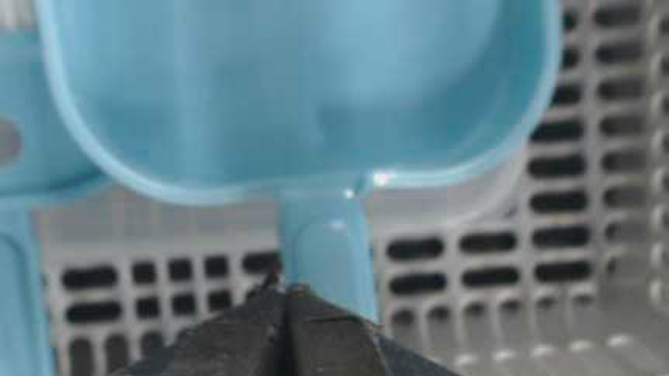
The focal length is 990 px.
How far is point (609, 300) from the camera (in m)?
0.38
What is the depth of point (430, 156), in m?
0.28
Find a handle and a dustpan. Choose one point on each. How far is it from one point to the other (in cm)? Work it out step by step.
Handle: at (10, 359), depth ≈ 29.3 cm
Dustpan: at (303, 55), depth ≈ 29.1 cm
Gap in the image plane ≈ 12.5 cm
Depth gap = 29.3 - 29.1 = 0.2 cm
Total distance = √(gap in the image plane² + depth gap²) = √(12.5² + 0.2²) = 12.5 cm
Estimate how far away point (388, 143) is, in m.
0.29
